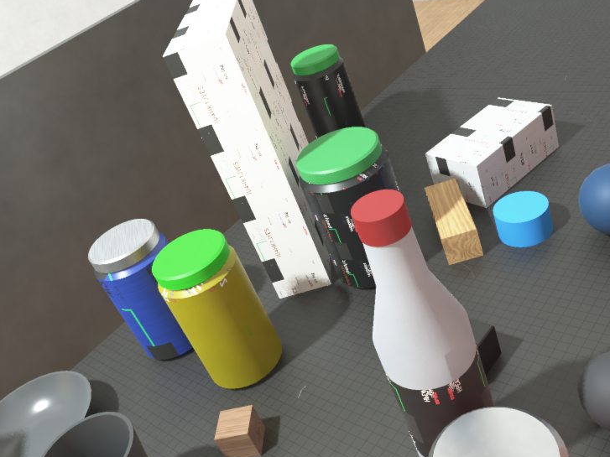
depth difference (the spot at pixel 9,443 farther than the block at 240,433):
0.13 m.
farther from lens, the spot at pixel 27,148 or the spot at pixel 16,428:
The spot at pixel 27,148.
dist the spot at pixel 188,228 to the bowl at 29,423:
0.53 m.
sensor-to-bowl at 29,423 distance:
0.69 m.
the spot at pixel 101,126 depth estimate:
1.02 m.
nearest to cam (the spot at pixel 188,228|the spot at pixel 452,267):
The spot at pixel 452,267.
